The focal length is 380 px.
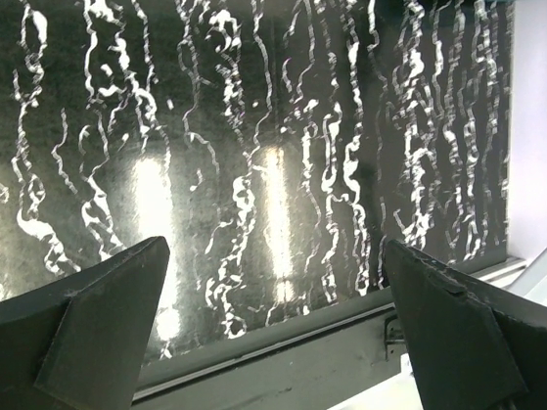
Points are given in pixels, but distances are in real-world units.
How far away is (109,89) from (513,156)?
0.725 metres

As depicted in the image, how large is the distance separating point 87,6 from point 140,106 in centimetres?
10.3

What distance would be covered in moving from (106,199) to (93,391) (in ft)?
1.087

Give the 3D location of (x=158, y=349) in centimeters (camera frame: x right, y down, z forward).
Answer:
(-13.3, 16.7, 44.4)

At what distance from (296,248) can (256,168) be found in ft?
0.405

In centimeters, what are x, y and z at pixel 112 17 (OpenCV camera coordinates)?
(-16.0, -18.6, 37.5)

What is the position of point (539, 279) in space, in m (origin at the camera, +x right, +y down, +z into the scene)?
(0.342, 0.096, 0.479)

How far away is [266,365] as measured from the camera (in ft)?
1.696

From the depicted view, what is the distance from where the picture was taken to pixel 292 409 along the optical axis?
1.790 ft

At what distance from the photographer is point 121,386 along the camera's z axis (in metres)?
0.111

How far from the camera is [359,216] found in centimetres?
56.2

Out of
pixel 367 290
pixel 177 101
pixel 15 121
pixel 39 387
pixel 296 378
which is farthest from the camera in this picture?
pixel 367 290

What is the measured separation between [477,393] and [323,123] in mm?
455

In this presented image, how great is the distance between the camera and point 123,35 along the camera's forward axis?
0.382 m

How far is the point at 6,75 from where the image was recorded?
0.342 m

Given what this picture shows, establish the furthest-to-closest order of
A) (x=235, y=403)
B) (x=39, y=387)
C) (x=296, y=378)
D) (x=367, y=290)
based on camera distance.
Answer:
(x=367, y=290)
(x=296, y=378)
(x=235, y=403)
(x=39, y=387)

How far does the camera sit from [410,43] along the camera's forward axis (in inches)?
22.31

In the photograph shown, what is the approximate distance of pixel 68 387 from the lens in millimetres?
83

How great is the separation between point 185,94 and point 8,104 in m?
0.164

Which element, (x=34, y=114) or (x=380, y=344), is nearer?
(x=34, y=114)

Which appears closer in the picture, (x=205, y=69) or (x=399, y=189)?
(x=205, y=69)

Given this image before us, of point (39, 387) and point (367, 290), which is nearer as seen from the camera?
point (39, 387)

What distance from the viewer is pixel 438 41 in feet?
1.951
